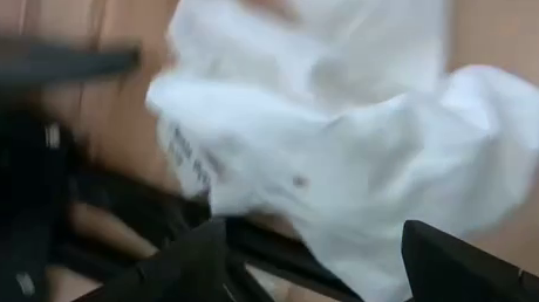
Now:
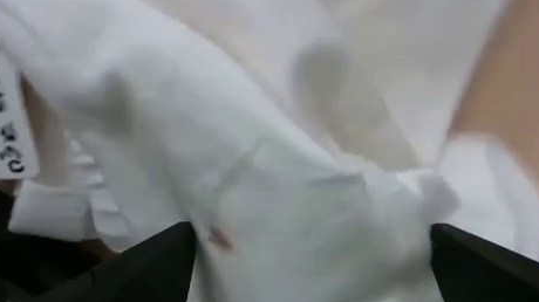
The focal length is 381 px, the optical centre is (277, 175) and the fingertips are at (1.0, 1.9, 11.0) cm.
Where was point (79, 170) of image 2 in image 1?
[231, 173]
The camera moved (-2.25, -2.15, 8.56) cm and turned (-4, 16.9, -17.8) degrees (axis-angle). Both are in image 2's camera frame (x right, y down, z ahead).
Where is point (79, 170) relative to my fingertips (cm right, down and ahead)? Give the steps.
Match in image 1: (231, 173)
Lens distortion: too large to triangulate
Estimated depth ≈ 13.0 cm
Right of the camera = (x - centre x) · depth / focal length = (79 - 277) · 13.0 / 381 = -6.8 cm
Down from the camera = (y - centre y) · depth / focal length = (170 - 175) · 13.0 / 381 = -0.2 cm
Offset = (right, down, depth) - fingertips = (-6.8, -0.2, 13.0) - (1.0, 1.9, 11.0) = (-7.8, -2.1, 2.0) cm
Would the fingertips close on that exact spot? no
